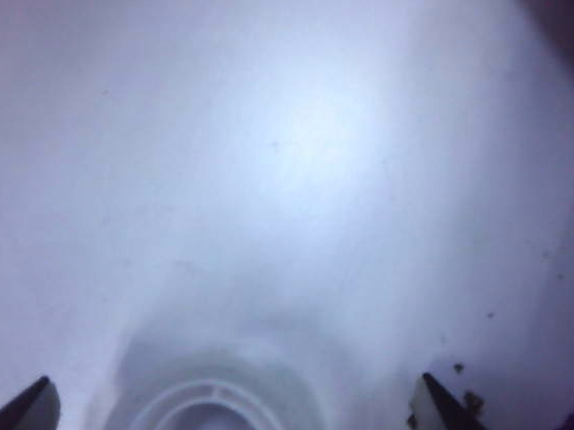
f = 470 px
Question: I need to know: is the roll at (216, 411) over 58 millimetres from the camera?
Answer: yes

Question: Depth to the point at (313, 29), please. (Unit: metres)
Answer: around 0.118 metres

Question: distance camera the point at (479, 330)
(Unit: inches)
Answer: around 4.0 inches

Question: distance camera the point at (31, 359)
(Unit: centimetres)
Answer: around 11.6 centimetres

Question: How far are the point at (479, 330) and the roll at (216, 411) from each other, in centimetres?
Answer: around 6.0 centimetres

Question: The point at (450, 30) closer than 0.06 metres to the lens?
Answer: no

